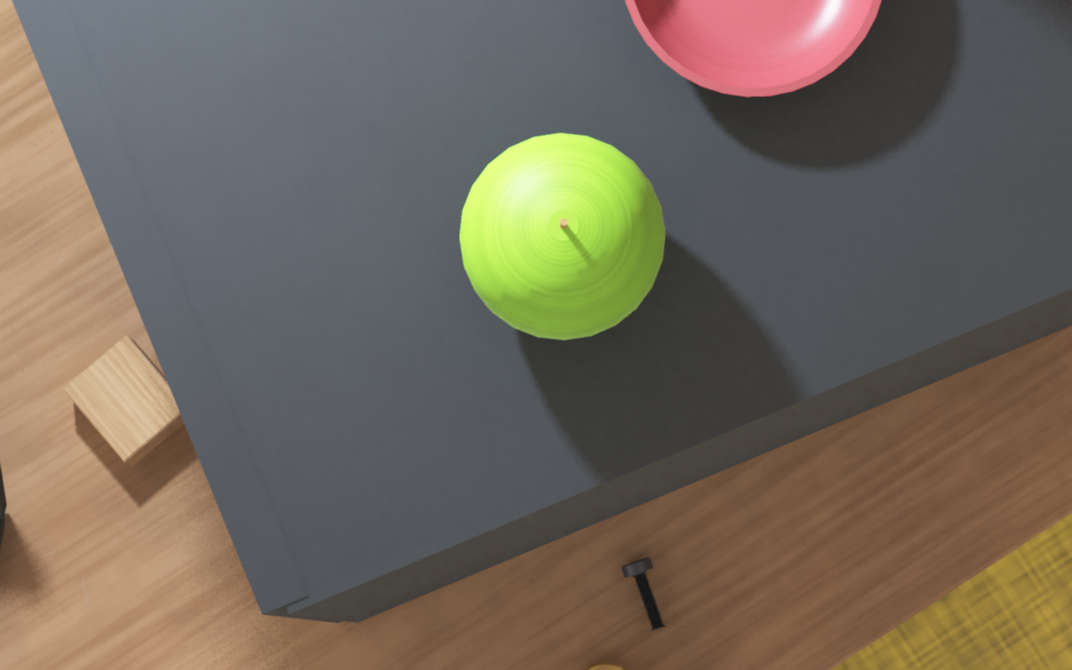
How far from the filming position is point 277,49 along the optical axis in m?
1.247

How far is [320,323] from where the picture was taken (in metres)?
1.238

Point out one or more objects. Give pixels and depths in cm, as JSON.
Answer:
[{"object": "bolt", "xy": [645, 589], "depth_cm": 171.5}]

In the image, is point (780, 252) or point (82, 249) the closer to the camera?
point (780, 252)

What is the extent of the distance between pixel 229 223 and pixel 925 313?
0.250 meters

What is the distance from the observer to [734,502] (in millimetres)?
1730

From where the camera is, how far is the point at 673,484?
1612mm

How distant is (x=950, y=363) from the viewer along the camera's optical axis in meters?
1.523

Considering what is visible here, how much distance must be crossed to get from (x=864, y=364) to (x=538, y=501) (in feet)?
0.412

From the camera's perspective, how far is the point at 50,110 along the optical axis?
1.746 metres

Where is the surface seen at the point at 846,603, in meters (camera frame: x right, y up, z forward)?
(0.154, -0.133, 1.725)

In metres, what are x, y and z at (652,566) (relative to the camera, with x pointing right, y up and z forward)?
(0.058, -0.114, 1.717)

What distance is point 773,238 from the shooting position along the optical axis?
4.072ft

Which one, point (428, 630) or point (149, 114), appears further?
point (428, 630)

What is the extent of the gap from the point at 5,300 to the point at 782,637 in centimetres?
42.1

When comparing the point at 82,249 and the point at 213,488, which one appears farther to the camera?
the point at 82,249

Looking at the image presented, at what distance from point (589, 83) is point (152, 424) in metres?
0.510

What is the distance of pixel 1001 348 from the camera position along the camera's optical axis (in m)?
1.627
